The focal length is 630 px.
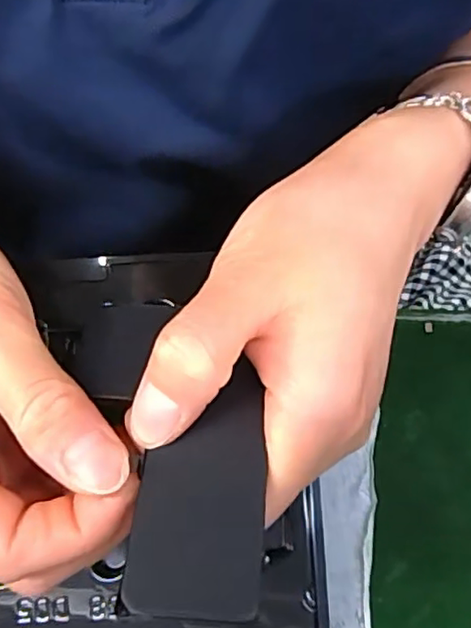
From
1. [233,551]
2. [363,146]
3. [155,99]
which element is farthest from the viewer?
[155,99]

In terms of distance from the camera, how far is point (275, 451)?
0.16 metres

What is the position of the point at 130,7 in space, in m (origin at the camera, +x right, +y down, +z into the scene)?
(-0.033, -0.095, 0.207)

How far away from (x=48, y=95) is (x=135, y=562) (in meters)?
0.17

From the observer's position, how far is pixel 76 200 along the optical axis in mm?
297

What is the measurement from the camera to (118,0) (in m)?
0.21

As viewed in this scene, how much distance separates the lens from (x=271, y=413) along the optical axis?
165mm

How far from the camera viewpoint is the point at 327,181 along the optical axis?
18.7 cm

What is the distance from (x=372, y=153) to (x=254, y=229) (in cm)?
4.9

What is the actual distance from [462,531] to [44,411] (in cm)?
21.8

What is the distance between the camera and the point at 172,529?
150mm

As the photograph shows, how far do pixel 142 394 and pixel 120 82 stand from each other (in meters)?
0.12

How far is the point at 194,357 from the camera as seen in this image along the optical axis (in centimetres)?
15.4

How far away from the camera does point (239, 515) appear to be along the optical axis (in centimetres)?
15.1

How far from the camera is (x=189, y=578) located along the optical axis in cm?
14.1

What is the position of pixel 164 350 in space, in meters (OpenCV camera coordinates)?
(-0.018, 0.010, 0.157)

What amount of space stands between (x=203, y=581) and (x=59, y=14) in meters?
0.18

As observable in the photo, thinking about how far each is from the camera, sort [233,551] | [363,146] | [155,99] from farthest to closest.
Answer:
[155,99]
[363,146]
[233,551]

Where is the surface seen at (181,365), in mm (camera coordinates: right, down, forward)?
(-13, 13, 154)

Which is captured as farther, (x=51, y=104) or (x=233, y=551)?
(x=51, y=104)

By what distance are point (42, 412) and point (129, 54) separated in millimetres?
124

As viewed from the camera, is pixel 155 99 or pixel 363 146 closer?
pixel 363 146

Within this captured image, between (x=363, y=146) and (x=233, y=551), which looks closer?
(x=233, y=551)
